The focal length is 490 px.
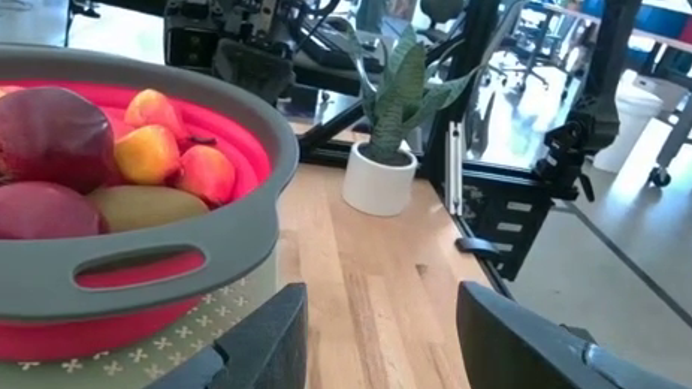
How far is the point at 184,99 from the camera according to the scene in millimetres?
284

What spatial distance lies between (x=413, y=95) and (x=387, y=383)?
35.2 cm

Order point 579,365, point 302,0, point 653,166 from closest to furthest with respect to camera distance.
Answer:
1. point 579,365
2. point 302,0
3. point 653,166

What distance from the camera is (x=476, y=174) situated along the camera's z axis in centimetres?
84.7

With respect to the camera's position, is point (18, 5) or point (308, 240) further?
point (18, 5)

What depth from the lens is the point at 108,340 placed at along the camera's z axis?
18.2 centimetres

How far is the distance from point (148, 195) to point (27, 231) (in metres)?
0.068

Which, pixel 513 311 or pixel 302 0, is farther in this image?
pixel 302 0

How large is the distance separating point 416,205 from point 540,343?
66.1 cm

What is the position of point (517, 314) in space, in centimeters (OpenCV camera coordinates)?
(3.1, 2.2, 8.7)

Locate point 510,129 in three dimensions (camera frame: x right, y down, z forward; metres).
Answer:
(1.253, -0.494, 3.741)

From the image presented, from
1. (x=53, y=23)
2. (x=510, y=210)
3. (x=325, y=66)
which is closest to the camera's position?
(x=510, y=210)

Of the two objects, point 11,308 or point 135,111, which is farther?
point 135,111

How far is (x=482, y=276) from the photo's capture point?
59.5 centimetres

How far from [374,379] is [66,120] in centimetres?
32.2

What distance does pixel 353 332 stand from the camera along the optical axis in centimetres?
45.8

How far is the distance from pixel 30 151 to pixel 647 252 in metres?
3.261

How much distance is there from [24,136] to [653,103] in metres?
4.216

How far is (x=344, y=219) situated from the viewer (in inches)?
25.42

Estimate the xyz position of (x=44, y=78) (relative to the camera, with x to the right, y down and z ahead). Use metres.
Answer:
(-0.168, -0.064, 0.266)

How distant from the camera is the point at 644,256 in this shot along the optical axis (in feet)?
9.038

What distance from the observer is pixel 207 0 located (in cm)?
41.2

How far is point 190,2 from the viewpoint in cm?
40.4
